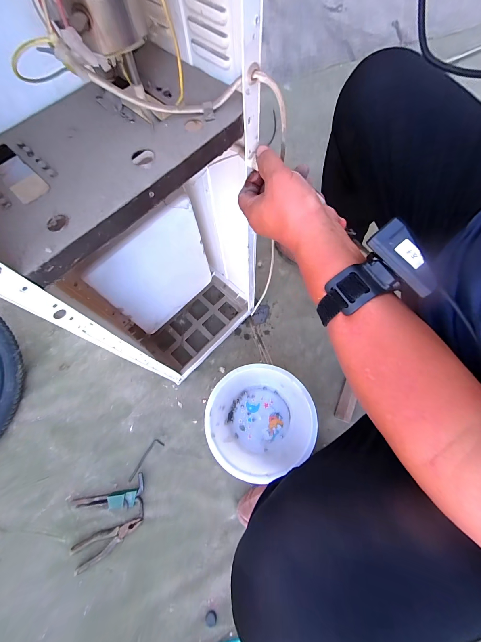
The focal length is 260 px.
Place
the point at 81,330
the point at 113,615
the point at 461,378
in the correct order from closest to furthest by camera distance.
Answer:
the point at 461,378 → the point at 81,330 → the point at 113,615

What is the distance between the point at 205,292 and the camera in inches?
30.66

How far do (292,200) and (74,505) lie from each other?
807 millimetres

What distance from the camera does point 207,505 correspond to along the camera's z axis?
63.1 cm

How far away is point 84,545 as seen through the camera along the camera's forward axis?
596 millimetres

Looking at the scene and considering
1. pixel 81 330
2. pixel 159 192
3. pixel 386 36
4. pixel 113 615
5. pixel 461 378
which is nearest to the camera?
pixel 461 378

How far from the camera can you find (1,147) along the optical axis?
258 mm

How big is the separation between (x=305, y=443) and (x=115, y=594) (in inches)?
20.62

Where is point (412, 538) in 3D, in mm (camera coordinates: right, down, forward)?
(168, 212, 255)

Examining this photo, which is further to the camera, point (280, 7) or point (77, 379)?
point (280, 7)

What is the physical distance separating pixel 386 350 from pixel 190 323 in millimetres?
592

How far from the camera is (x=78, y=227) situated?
0.713ft

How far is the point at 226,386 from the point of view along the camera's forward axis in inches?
25.64

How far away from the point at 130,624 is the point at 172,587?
0.10 meters

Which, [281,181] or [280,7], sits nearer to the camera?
[281,181]

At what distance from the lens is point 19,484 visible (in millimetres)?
644

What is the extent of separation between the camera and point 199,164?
259 mm

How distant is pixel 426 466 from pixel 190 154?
1.039ft

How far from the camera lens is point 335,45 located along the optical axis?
110.1cm

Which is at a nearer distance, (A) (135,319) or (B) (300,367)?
(A) (135,319)

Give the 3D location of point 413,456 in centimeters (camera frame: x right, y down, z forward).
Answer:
(12.6, 9.8, 19.0)

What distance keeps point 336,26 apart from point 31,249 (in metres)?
1.67

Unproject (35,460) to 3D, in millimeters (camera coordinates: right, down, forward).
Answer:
(-519, 354, 662)
